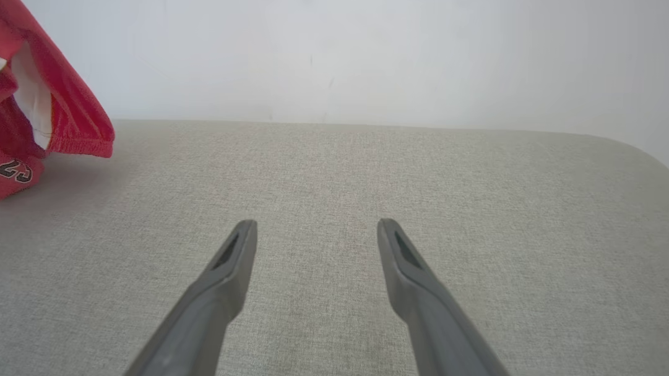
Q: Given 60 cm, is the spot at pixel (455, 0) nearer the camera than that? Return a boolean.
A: true
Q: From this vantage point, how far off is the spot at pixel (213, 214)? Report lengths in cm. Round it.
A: 25 cm
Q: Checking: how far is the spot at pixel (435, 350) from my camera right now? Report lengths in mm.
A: 65 mm
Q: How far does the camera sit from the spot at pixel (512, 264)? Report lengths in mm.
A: 218 mm
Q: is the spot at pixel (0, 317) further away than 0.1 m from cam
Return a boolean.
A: true
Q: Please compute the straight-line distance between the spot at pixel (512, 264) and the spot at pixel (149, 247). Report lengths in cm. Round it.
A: 27 cm
